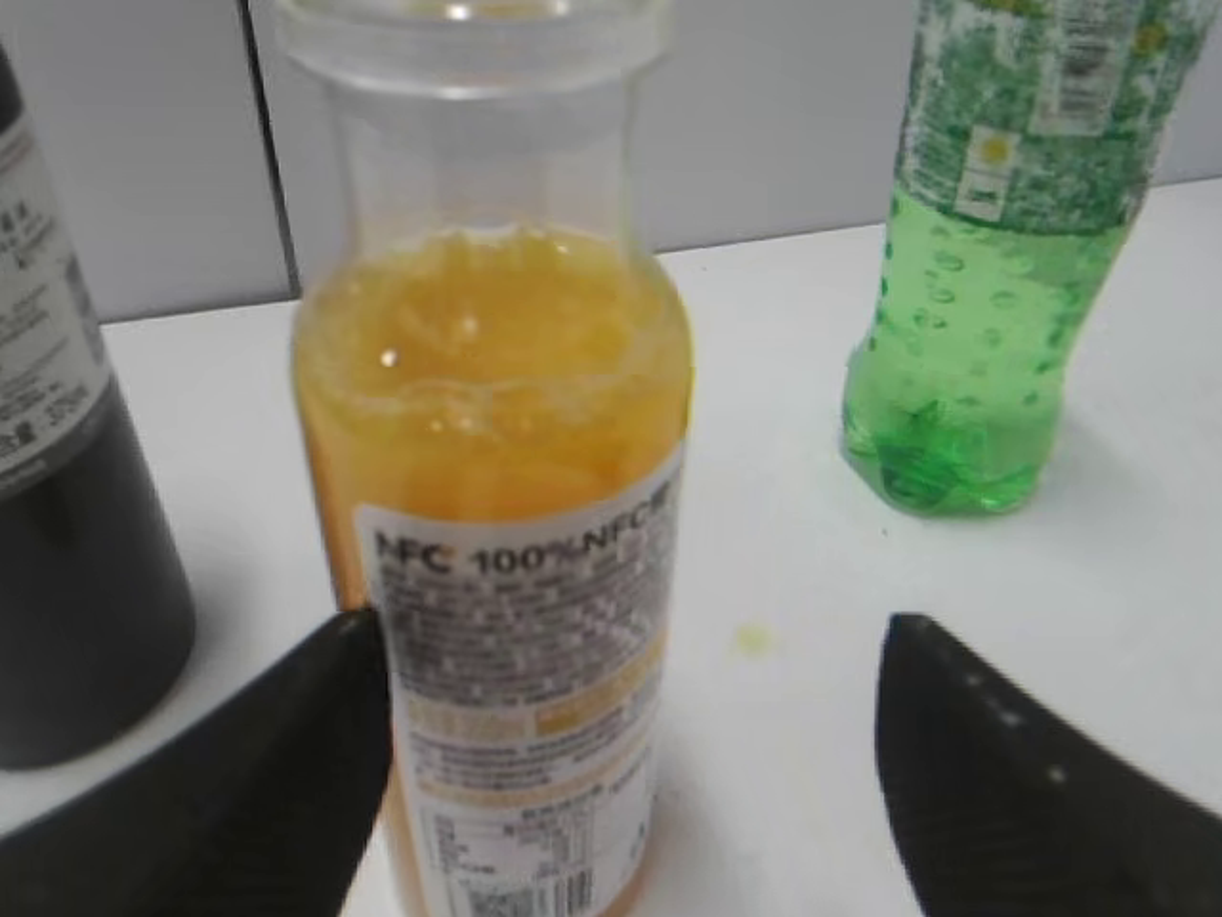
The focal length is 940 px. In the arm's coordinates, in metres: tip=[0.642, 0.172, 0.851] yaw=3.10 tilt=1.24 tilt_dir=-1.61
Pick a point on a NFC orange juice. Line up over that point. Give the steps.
NFC orange juice: at (499, 574)
Spot straight below the gripper: (631, 791)
Gap right in the image ≈ -0.015 m
Gap up in the image ≈ 0.001 m
Image right, in the arm's axes = (cos(yaw), sin(yaw)) = (cos(3.10), sin(3.10)) = (-0.999, 0.042)
Image up, in the arm's axes = (-sin(yaw), cos(yaw)) = (-0.042, -0.999)
Move = gap right × image right + gap up × image up = -0.015 × (-0.999, 0.042) + 0.001 × (-0.042, -0.999) = (0.015, -0.002) m
New position = tip + move = (0.642, 0.172) + (0.015, -0.002) = (0.657, 0.170) m
Length of the move = √(0.015² + (-0.002)²) = 0.015 m
Lined up to begin with (within 0.02 m)? 0.015 < 0.02, so yes
